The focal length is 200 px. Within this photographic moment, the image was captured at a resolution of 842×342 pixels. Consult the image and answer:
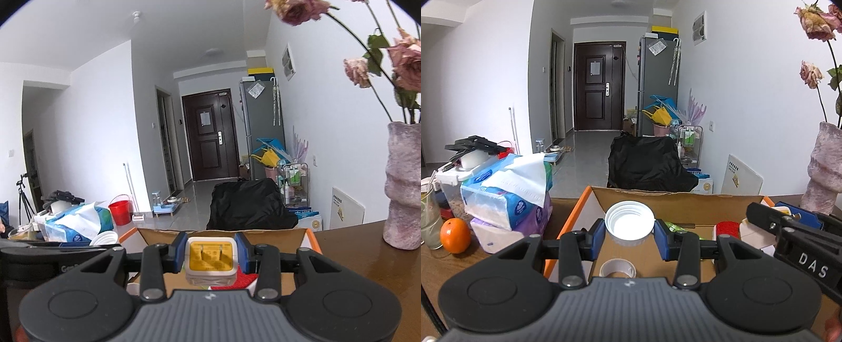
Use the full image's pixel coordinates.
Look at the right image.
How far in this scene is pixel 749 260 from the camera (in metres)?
0.064

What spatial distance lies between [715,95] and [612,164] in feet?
3.560

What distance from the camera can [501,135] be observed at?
2.239m

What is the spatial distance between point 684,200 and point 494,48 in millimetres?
2932

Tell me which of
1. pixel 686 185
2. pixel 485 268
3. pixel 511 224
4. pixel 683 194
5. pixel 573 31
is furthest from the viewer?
pixel 573 31

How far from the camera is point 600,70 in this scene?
155.37 inches

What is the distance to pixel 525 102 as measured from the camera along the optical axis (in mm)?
2118

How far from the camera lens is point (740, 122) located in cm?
115.8

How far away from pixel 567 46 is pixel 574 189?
3.176 metres

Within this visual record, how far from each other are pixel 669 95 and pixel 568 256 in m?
2.895

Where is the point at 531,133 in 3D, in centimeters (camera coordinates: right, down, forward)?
(-131.9, -55.7, 236.9)

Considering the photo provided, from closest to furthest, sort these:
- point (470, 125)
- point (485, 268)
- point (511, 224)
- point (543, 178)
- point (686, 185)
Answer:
point (485, 268) < point (511, 224) < point (543, 178) < point (686, 185) < point (470, 125)

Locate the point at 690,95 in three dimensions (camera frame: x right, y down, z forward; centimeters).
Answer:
(70.5, -94.8, 210.9)

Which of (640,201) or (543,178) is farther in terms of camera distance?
(640,201)

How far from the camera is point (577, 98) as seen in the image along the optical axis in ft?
13.642

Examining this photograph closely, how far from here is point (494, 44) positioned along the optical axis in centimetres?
169.5

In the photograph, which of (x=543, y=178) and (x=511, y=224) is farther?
(x=543, y=178)

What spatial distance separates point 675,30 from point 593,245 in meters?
3.180

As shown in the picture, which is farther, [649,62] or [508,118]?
[649,62]

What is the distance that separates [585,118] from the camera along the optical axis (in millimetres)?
4366

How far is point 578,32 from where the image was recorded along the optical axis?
346.2 centimetres

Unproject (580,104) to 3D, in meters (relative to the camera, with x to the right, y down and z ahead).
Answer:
(-1.149, -1.634, 4.230)

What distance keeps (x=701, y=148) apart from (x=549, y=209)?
1763 millimetres
